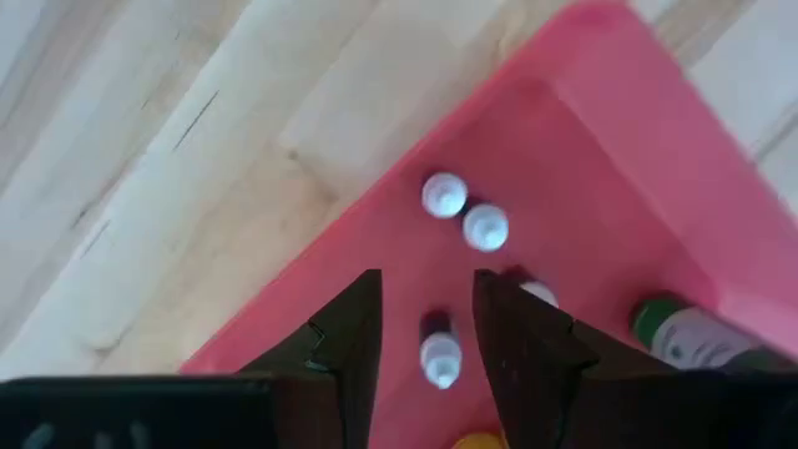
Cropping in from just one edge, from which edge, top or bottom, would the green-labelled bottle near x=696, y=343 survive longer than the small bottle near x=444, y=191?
top
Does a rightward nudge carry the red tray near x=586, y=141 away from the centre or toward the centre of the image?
away from the centre
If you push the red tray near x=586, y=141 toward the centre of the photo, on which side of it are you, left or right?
right
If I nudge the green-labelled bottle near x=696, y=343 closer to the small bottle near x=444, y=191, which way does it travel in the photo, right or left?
left
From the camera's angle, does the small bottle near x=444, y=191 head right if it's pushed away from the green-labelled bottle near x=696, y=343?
no
